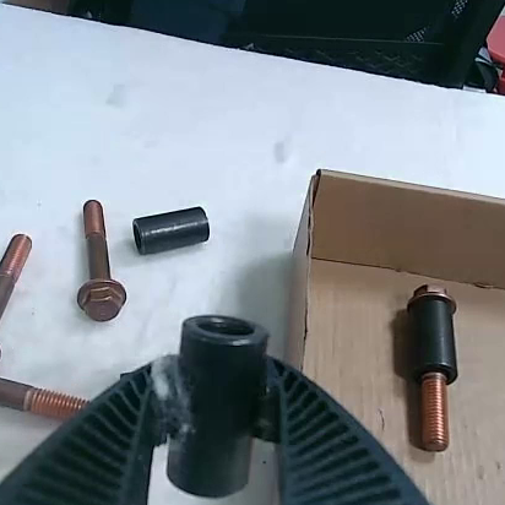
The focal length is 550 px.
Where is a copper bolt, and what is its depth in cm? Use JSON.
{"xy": [96, 256], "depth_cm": 25.5}
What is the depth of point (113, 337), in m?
0.24
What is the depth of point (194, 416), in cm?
11.9
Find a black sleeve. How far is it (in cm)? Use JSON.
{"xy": [169, 231], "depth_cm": 26.5}
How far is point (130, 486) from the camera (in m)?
0.09
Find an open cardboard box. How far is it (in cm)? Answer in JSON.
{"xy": [449, 220], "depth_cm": 25.3}
